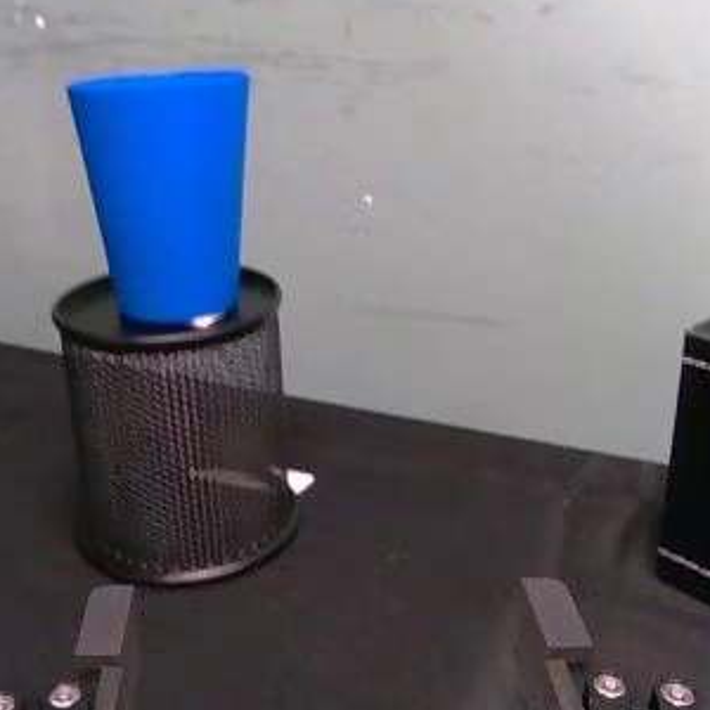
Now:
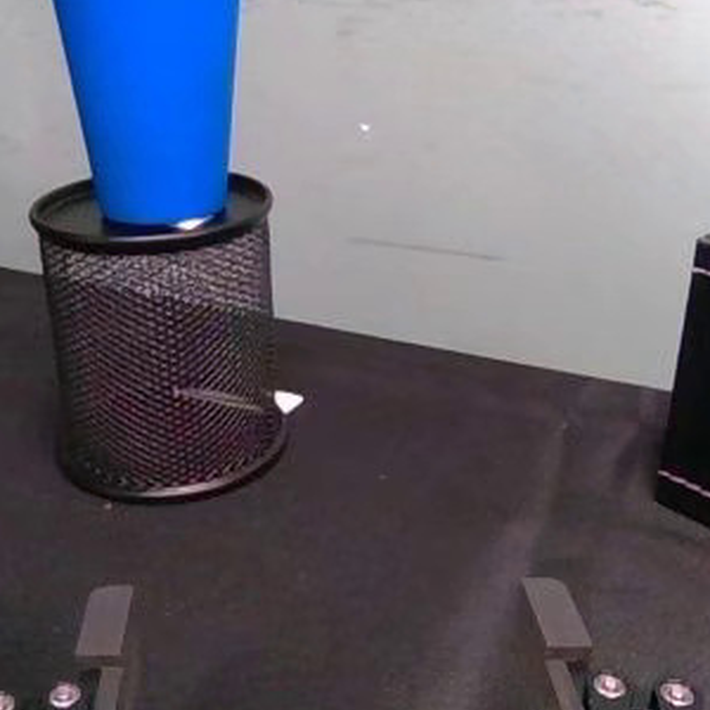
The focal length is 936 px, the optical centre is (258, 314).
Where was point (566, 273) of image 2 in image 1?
[568, 338]
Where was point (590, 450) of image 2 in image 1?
[592, 527]
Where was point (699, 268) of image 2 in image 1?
[688, 358]
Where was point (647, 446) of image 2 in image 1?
[646, 522]
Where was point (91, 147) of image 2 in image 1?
[109, 252]
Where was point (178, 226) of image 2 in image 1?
[193, 323]
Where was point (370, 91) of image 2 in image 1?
[372, 164]
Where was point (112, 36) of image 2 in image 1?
[129, 151]
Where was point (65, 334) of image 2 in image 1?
[86, 426]
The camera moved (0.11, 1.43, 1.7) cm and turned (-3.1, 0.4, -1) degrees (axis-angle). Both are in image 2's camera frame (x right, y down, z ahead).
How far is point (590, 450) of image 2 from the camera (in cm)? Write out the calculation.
Match in image 1: (592, 527)
Lens distortion: small
With the camera's turn undone = (592, 527) rotated by (3.1, -0.4, 1) degrees = (578, 480)
Parallax in y = 480 - 450 = 30 px
Pixels from centre = 480 - 314 = 166 px
Depth = (focal length · move down - pixels from centre · move ahead) / parallax = (936 · 1.43 - 166 · 1.7) / 30 = (1338.48 - 282.2) / 30 = 1056.28 / 30 = 35.2 cm
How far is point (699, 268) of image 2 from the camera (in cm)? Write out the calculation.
Match in image 1: (688, 358)
Lens distortion: small
With the camera's turn undone = (688, 358) rotated by (3.1, -0.4, 1) degrees = (679, 315)
Parallax in y = 315 - 268 = 47 px
Pixels from centre = 315 - 314 = 1 px
Depth = (focal length · move down - pixels from centre · move ahead) / parallax = (936 · 1.43 - 1 · 1.7) / 47 = (1338.48 - 1.7) / 47 = 1336.78 / 47 = 28.4 cm
